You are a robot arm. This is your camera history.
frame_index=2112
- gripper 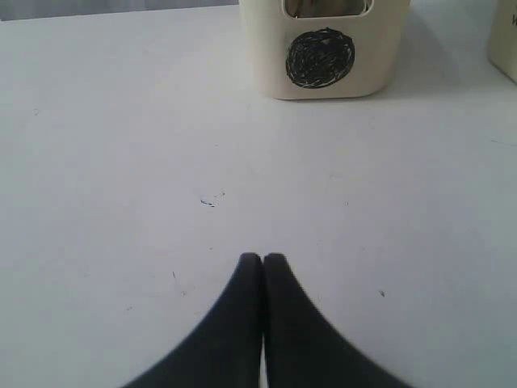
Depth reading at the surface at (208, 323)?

About 3.1 in.

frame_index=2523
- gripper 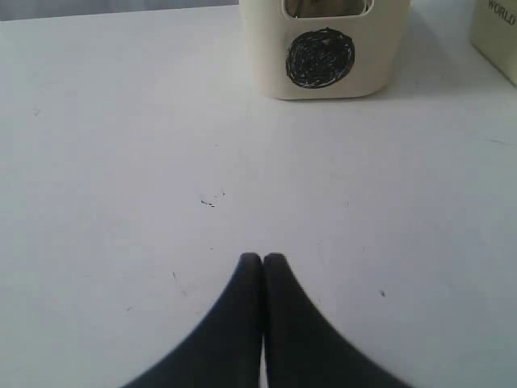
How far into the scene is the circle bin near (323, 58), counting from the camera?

About 14.3 in.

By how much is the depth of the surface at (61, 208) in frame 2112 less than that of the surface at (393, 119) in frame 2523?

2.7 in.

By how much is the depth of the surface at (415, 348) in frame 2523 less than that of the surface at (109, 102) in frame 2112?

8.3 in.

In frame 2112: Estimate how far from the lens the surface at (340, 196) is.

About 11.9 in.

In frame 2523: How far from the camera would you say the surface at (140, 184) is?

About 12.8 in.

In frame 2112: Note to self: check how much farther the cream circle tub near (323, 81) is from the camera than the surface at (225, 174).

About 2.0 in.

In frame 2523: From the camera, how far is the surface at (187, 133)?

About 14.8 in.

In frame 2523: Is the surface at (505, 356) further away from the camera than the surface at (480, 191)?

No.

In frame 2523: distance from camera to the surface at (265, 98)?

About 16.4 in.

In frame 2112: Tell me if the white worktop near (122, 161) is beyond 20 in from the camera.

No.

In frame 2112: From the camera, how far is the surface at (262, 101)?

About 16.2 in.

